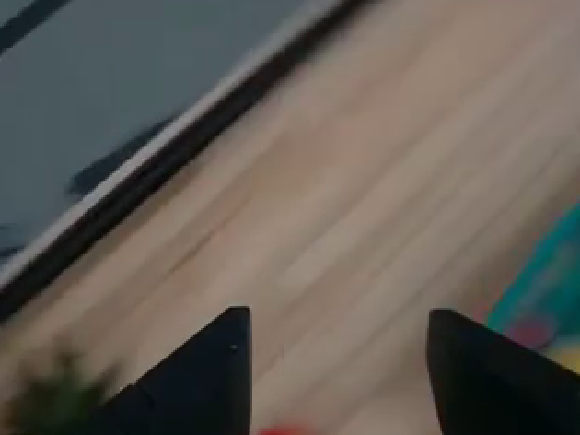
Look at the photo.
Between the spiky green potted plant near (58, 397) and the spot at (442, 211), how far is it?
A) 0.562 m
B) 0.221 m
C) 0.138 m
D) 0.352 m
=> D)
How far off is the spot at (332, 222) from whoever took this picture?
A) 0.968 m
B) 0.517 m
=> B)
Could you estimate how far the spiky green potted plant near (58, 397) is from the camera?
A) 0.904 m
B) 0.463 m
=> B)
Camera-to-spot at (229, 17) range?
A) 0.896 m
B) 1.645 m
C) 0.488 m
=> B)
